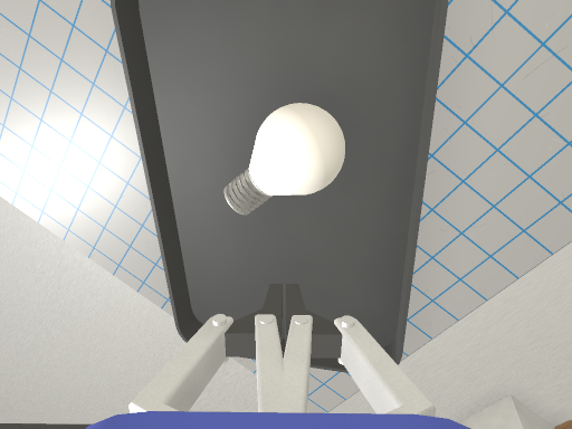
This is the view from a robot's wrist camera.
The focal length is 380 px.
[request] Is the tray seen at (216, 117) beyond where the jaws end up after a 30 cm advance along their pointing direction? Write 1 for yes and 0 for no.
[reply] 0
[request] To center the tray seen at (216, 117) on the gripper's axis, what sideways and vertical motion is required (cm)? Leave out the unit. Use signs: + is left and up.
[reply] 5.1, 5.4
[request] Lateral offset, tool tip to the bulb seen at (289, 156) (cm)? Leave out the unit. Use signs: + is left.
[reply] -0.3
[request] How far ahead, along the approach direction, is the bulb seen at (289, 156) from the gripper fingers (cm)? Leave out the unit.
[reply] 8.3
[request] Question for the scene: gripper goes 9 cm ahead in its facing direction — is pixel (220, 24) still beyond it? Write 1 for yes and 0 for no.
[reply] 1
